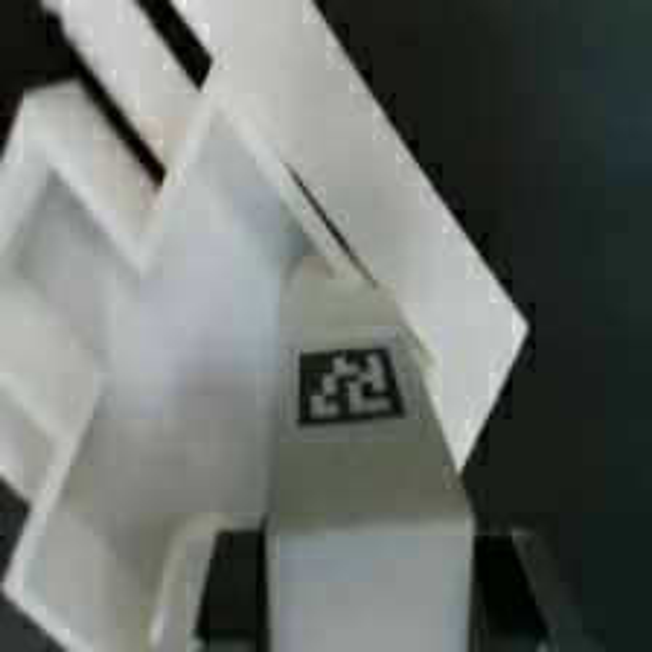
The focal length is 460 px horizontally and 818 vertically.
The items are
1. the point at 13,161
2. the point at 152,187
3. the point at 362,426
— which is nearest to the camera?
the point at 362,426

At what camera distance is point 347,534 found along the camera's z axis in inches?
2.61

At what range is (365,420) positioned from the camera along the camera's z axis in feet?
0.264

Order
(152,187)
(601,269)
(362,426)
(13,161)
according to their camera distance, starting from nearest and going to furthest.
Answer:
(362,426)
(13,161)
(152,187)
(601,269)

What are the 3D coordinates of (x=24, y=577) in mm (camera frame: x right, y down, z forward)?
(-92, 43, 138)

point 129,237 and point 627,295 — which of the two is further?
point 627,295

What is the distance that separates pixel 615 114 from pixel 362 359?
0.118 metres

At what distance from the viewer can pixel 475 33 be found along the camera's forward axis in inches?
5.69

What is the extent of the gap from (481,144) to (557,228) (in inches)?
1.33

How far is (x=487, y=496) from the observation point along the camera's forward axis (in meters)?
0.177

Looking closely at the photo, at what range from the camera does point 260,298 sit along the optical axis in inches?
5.93

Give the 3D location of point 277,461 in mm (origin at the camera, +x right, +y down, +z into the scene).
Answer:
(-9, 13, 74)

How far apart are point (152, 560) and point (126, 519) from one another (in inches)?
0.48

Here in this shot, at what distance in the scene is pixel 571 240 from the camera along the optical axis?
0.531ft

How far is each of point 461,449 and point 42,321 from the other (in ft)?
0.418

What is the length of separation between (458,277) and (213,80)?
0.071 meters

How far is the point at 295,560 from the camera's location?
66 mm

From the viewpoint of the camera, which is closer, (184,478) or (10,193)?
(10,193)

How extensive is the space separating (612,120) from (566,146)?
0.055 ft

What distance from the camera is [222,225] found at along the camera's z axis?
14.5 cm

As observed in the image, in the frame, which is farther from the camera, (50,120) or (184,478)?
(184,478)

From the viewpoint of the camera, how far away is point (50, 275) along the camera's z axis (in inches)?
5.57

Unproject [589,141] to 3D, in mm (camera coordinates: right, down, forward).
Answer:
(87, -34, 156)
